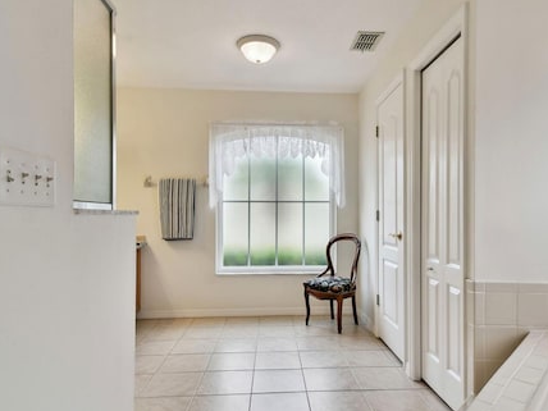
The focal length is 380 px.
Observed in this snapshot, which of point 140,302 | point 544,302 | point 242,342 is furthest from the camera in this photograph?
point 140,302

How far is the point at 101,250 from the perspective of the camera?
141cm

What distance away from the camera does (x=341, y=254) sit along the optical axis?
4.33 metres

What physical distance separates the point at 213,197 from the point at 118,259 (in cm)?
274

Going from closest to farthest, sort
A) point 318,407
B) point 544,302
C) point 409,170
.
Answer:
point 544,302
point 318,407
point 409,170

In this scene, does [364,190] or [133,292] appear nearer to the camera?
[133,292]

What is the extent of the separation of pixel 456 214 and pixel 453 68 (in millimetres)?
814

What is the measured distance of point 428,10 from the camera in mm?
2338

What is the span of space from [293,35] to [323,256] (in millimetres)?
2437

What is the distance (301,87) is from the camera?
4.24 metres

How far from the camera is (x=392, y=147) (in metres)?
3.04

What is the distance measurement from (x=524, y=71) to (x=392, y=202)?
151 cm

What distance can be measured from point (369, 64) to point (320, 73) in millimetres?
502

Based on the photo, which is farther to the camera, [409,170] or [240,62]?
[240,62]

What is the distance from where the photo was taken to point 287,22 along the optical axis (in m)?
2.81

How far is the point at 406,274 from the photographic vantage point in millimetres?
2646

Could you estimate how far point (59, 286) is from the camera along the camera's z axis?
1125 millimetres

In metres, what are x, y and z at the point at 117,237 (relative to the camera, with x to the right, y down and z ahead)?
(-0.59, 0.12, 1.54)

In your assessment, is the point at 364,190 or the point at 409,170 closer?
the point at 409,170

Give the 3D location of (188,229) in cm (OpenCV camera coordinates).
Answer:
(-89, 26, 427)

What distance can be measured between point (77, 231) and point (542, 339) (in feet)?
6.10

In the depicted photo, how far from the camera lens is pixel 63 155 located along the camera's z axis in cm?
119

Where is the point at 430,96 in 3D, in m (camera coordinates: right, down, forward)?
(1.02, -0.70, 2.39)
